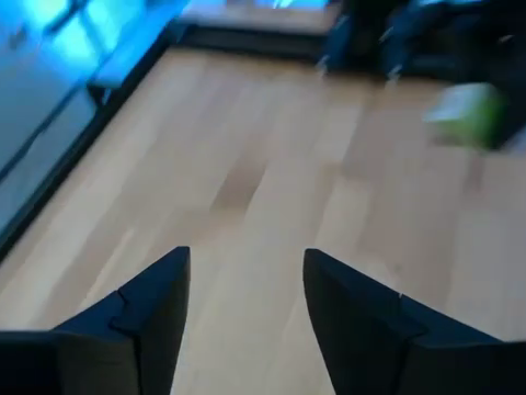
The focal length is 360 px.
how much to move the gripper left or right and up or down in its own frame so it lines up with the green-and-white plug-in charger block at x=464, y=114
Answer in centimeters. right by 14.0, up by 3.2
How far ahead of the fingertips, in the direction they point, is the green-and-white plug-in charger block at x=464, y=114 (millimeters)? 119
